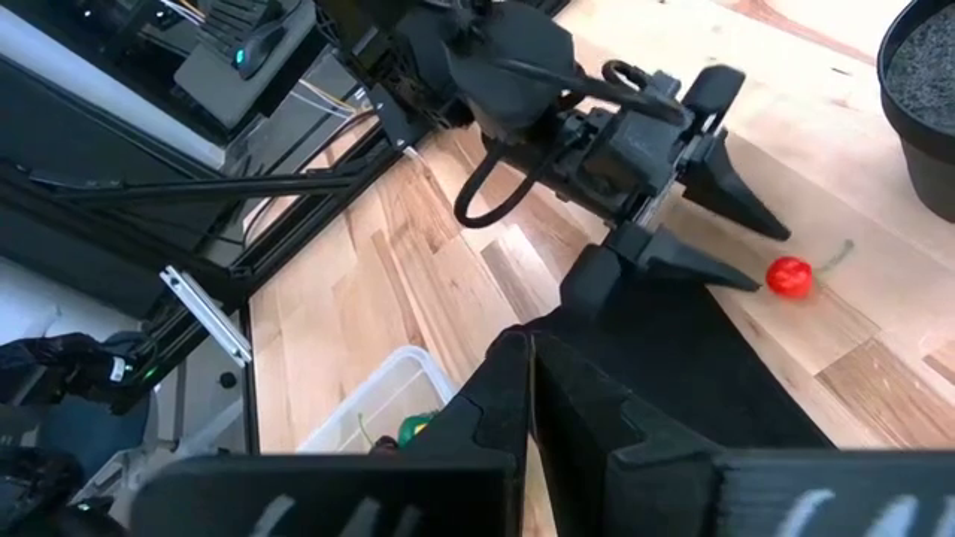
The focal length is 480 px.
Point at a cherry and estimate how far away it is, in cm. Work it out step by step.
Position in the image: (790, 276)
Opposite edges: (789, 257), (789, 299)
Apparent span = 299 - 257 = 42 px
Real span ≈ 2.6 cm
Distance = focal length · real span / apparent span = 480 · 2.6 / 42 = 29.7 cm
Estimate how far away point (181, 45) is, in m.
3.289
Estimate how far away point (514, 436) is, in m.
0.062
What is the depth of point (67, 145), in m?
2.637
